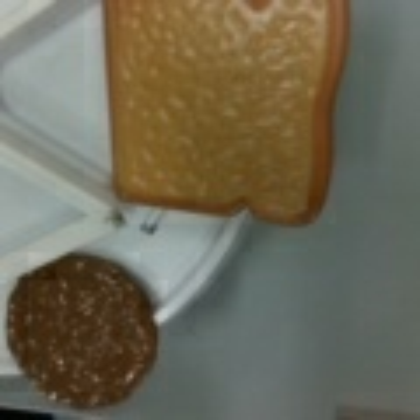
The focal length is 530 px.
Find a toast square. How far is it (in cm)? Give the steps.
Location: (222, 106)
Opposite edges: (110, 112), (330, 112)
Size in pixels = 330 - 110 = 220 px
Physical size ≈ 7.9 cm
Depth = focal length × physical size / size in pixels = 530 × 7.9 / 220 = 19.0 cm
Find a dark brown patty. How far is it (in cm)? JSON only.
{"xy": [82, 327], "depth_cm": 23.8}
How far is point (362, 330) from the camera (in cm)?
32.6
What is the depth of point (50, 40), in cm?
19.9
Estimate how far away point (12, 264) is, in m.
0.231
